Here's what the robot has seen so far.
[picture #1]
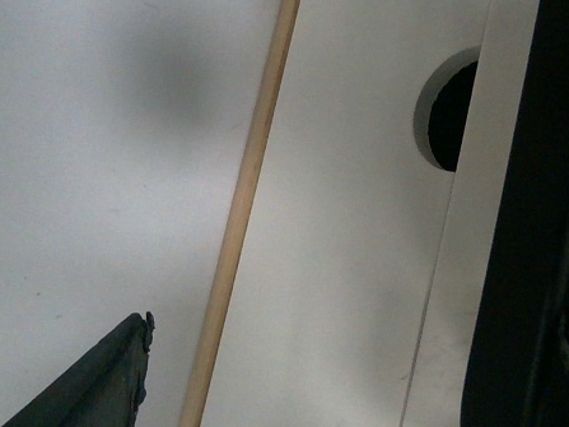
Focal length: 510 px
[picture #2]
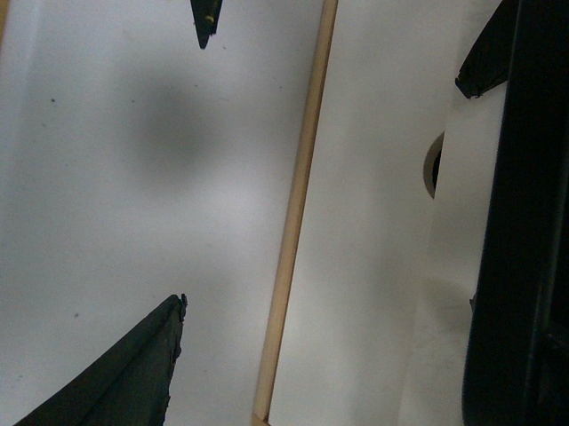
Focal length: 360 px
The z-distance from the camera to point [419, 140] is 17.1 centimeters.
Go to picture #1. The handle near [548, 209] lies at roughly 9.2 centimeters from the camera.
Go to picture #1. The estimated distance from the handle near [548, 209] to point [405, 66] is 10.0 centimeters.
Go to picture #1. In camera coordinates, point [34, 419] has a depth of 7.3 centimeters.
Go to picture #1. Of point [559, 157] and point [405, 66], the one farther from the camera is point [405, 66].
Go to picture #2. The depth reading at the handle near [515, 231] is 6.4 centimeters.
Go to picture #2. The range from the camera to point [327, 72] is 24.3 centimeters.
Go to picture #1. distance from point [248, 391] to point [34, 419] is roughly 14.9 centimeters
